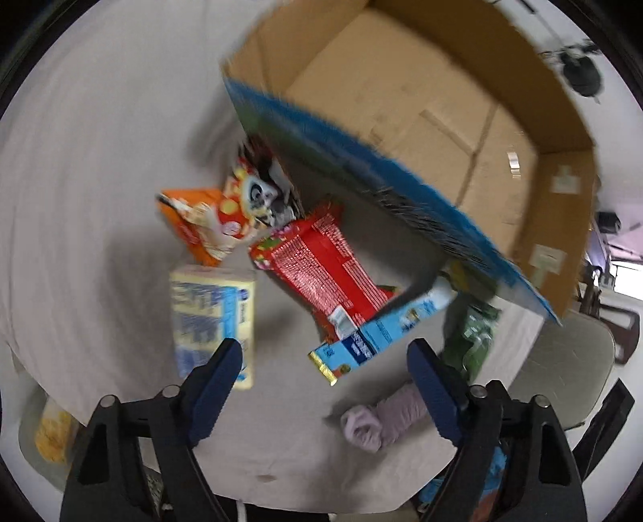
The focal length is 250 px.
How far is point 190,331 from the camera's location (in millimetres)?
142

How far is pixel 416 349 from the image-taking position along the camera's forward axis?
0.095 metres

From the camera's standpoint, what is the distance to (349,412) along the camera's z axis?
206 mm

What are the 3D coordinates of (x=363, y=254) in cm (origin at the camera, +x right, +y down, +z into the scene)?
(3.1, -1.3, 18.6)

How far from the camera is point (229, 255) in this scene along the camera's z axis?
16.7cm

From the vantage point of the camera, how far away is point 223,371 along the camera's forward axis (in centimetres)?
8.4

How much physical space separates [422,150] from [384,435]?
28.3cm

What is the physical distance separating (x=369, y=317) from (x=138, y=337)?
0.640ft

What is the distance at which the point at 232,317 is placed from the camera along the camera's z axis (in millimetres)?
144

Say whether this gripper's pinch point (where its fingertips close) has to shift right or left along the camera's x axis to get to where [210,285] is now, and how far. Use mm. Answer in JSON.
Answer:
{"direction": "left", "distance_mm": 69}

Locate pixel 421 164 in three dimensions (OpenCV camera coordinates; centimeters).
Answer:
(8.2, -9.0, 18.0)

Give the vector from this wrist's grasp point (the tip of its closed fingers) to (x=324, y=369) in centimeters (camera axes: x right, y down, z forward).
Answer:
(0.1, 4.6, 6.3)

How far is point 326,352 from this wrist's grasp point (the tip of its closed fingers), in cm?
6.8

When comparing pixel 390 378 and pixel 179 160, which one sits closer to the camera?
pixel 179 160

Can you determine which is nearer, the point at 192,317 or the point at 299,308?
the point at 192,317

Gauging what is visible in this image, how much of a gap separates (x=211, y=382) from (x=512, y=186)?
1.011ft

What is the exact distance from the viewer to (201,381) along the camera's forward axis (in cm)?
7.2

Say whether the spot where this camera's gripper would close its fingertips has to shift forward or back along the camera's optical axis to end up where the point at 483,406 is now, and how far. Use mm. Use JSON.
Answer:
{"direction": "back", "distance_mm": 73}

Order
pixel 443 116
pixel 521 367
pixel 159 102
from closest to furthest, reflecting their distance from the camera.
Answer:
pixel 159 102 < pixel 443 116 < pixel 521 367

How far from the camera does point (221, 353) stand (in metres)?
0.089

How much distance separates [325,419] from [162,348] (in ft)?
0.519

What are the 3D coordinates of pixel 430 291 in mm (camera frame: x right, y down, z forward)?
(94, 18, 202)

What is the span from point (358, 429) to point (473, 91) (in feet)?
1.244

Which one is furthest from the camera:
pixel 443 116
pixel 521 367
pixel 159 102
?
pixel 521 367

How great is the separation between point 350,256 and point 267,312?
0.244 ft

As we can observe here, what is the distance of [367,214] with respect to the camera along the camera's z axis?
18.0cm

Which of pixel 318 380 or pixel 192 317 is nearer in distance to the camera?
pixel 192 317
